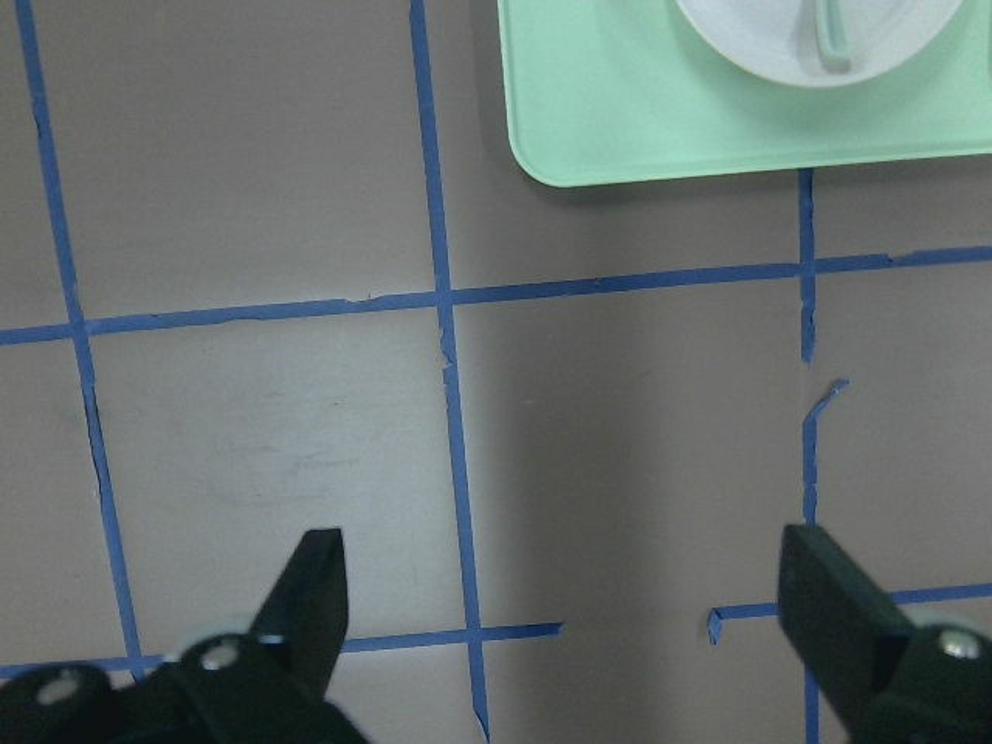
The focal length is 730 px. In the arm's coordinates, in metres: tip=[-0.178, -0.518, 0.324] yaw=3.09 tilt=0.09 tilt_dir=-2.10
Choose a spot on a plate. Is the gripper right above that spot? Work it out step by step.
Plate: at (766, 37)
Going straight down, the gripper lands at: (518, 366)
Offset right in the picture ≈ 0.154 m
Offset up in the picture ≈ 0.202 m
Picture right, in the arm's axes = (cos(yaw), sin(yaw)) = (cos(3.09), sin(3.09)) = (-0.999, 0.052)
Picture up, in the arm's axes = (-sin(yaw), cos(yaw)) = (-0.052, -0.999)
Move = offset right × picture right + offset up × picture up = 0.154 × (-0.999, 0.052) + 0.202 × (-0.052, -0.999) = (-0.164, -0.194) m
Goal = tip + move = (-0.178, -0.518) + (-0.164, -0.194) = (-0.342, -0.712) m
Distance to move = √((-0.164)² + (-0.194)²) = 0.254 m
Lined up (within 0.02 m)? 0.254 ≥ 0.02, so no
